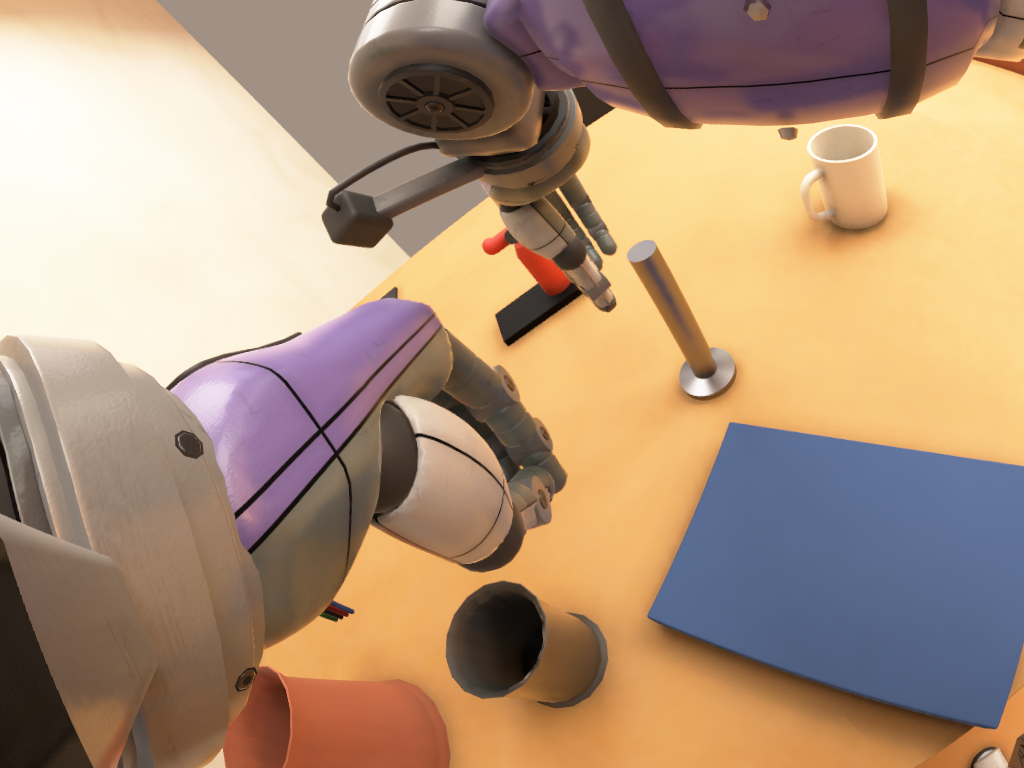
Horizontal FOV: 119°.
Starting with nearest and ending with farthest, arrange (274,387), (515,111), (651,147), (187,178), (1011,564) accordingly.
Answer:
(274,387), (515,111), (1011,564), (651,147), (187,178)

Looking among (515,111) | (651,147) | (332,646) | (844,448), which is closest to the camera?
(515,111)

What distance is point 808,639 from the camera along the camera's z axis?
256 millimetres

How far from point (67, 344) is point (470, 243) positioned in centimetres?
103.3

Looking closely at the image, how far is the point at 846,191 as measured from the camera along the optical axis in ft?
1.350

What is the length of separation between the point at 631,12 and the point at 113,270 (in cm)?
111.3

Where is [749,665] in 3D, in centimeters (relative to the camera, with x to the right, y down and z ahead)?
(17.3, 20.6, 28.9)

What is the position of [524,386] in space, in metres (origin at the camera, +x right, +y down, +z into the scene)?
(0.016, 0.003, 0.635)

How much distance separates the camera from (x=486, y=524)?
0.348 ft

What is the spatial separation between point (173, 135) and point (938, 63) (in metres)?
1.810

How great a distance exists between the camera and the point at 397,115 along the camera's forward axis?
159 millimetres

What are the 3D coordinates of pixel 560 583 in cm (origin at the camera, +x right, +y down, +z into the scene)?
(4.5, 18.6, 43.2)

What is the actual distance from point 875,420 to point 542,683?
337 millimetres

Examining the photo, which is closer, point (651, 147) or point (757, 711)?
point (757, 711)

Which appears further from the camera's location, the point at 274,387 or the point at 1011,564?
the point at 1011,564

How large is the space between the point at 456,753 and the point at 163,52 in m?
2.438

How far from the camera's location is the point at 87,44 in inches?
35.74

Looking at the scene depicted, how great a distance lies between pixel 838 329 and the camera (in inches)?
15.79

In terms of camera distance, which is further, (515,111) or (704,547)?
(704,547)

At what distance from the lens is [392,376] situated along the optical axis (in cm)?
9.7

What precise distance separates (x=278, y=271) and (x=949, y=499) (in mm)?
1607

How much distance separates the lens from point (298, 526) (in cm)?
6.0

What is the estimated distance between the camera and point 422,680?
1.461 feet
